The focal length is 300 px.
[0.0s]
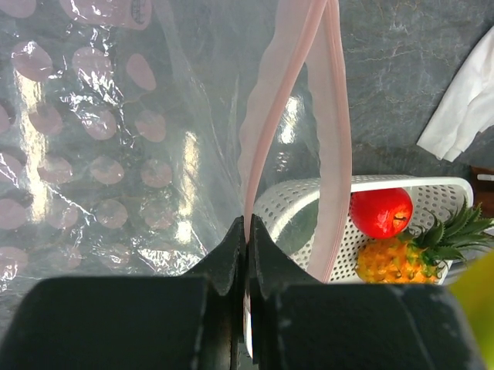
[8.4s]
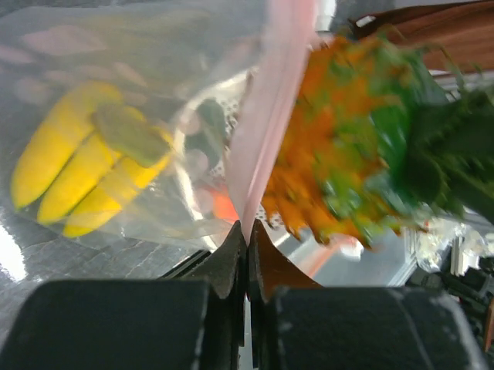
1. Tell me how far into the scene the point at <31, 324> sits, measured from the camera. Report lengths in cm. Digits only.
3.1
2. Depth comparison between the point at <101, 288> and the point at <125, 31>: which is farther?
point at <125, 31>
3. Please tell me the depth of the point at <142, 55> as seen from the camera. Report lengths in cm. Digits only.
35.5
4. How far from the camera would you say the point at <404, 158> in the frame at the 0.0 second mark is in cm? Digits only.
46.6
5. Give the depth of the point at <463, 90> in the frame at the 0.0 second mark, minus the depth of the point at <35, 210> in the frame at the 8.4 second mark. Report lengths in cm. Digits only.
14.6
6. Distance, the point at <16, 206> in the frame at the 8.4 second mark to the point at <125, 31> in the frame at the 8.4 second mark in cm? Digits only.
22.2
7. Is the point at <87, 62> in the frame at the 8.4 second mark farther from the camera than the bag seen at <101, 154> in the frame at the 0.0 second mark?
Yes.
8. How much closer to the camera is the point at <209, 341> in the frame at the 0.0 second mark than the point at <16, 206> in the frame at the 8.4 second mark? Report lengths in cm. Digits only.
26.3
